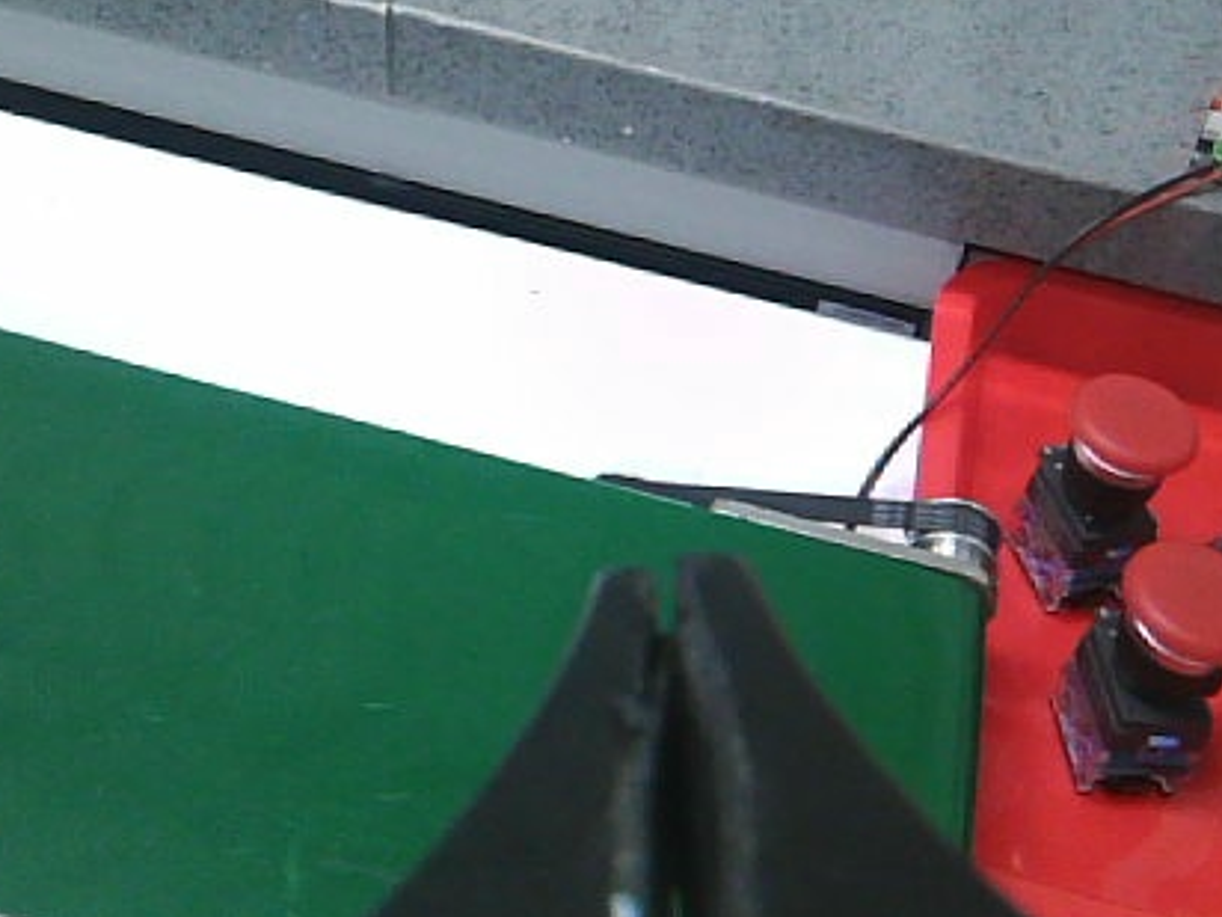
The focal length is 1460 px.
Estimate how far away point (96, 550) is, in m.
0.363
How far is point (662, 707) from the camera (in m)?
0.089
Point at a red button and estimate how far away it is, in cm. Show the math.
Location: (1131, 431)
Endpoints: (1072, 428), (1196, 428)
Size in the image = 1196 - 1072 = 124 px
Real size ≈ 3.6 cm
Depth = focal length * real size / size in the image = 1460 * 3.6 / 124 = 42.4 cm
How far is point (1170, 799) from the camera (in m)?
0.424
